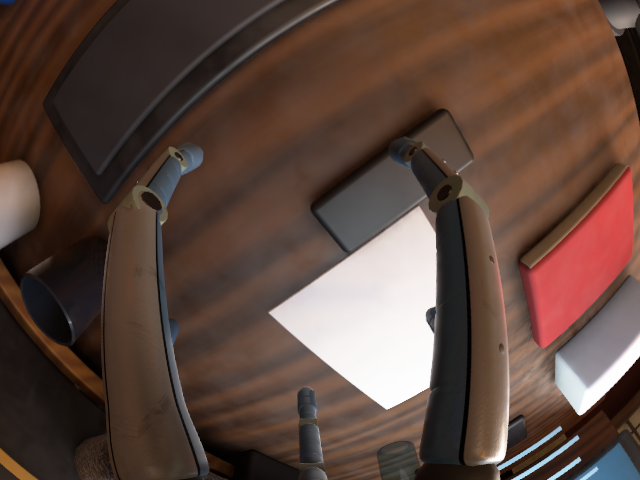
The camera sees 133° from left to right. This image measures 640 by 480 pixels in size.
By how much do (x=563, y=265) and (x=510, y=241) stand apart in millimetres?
75

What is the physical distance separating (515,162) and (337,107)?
16.6cm

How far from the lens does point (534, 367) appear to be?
12.41 inches

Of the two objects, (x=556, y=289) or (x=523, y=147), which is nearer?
(x=523, y=147)

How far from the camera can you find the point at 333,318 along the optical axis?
0.245m

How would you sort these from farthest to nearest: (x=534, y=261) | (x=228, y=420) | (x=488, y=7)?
(x=228, y=420), (x=534, y=261), (x=488, y=7)

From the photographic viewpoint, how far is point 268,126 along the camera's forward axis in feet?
0.607

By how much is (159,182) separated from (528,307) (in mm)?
358

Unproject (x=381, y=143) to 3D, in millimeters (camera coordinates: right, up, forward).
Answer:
(46, 71, 193)

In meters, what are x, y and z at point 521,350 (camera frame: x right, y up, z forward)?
(0.282, -0.155, 0.293)

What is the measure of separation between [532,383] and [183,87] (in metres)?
0.616

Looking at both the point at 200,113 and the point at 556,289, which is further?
the point at 556,289

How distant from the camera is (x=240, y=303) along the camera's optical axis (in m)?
0.239

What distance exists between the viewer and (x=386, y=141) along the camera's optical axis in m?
0.192

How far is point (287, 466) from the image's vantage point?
0.365 m

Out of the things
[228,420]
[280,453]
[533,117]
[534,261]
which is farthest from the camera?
[280,453]

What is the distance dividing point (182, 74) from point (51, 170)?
0.185m

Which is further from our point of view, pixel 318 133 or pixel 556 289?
pixel 556 289

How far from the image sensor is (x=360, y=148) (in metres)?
0.194

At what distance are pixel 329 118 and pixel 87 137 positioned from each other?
0.656 ft

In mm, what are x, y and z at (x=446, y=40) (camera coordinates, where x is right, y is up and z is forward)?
(99, 156, 161)

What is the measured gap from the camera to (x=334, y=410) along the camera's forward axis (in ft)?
1.008

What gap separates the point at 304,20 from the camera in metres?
0.151
